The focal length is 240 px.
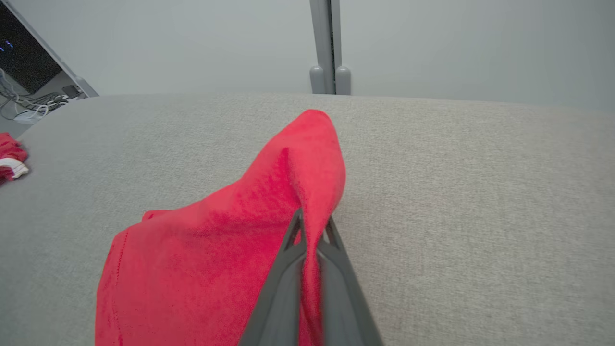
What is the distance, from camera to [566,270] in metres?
0.16

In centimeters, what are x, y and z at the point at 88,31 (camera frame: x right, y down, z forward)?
(-68.7, -50.7, 70.5)

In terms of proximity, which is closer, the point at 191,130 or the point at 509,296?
the point at 509,296

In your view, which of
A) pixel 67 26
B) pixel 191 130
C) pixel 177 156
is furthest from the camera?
pixel 67 26

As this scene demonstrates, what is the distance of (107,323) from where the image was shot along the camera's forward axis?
182mm

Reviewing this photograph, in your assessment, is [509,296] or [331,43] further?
[331,43]

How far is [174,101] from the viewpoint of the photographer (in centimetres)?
39.9

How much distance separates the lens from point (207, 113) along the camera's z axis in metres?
0.35

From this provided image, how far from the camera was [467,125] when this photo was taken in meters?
0.27

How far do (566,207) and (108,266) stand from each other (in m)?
0.40

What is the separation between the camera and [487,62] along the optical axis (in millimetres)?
510

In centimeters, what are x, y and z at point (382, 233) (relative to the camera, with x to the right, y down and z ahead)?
(6.3, 3.4, 19.7)

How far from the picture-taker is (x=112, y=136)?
1.150 feet

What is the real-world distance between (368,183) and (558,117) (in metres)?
0.26

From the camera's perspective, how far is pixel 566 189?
0.20 metres

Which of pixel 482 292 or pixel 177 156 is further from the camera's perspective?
pixel 177 156

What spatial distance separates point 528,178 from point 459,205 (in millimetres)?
78

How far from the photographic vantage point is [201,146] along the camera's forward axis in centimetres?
29.7

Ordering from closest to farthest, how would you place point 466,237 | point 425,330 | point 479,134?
1. point 425,330
2. point 466,237
3. point 479,134

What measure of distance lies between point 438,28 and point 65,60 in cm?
123.6

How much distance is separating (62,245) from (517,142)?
1.616ft

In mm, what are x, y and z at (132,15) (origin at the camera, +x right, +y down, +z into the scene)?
(-485, -491, 631)

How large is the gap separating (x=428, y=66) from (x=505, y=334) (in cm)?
58.1
